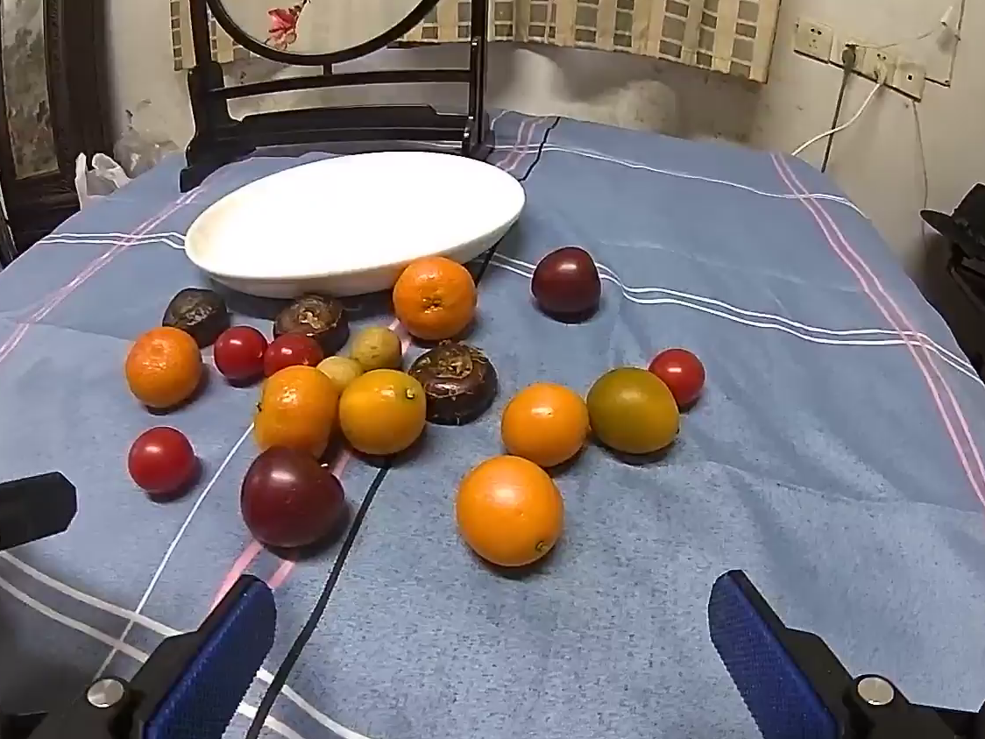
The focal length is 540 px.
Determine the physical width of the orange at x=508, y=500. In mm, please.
37 millimetres.
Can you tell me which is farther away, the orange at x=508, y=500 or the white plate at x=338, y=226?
The white plate.
